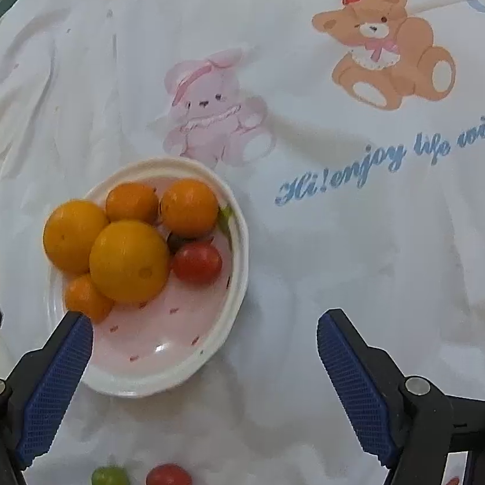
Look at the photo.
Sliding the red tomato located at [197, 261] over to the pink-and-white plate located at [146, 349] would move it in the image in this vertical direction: down.
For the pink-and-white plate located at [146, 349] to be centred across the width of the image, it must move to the right.
